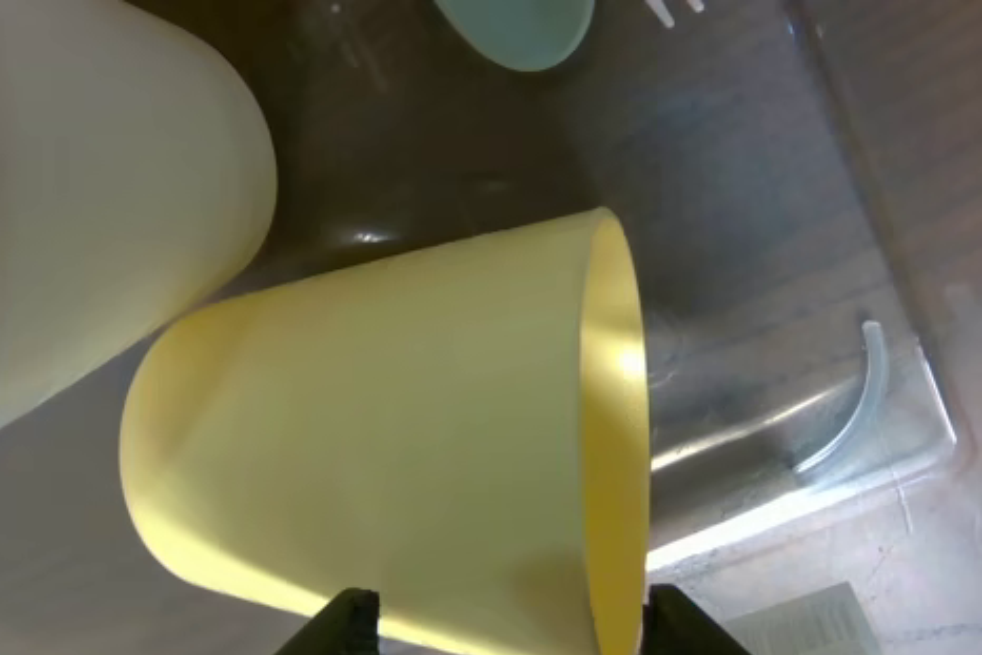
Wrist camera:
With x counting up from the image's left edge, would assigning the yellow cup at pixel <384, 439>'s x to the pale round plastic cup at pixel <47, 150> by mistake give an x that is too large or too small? too large
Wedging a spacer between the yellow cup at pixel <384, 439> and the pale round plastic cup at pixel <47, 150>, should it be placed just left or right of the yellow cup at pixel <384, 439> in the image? left
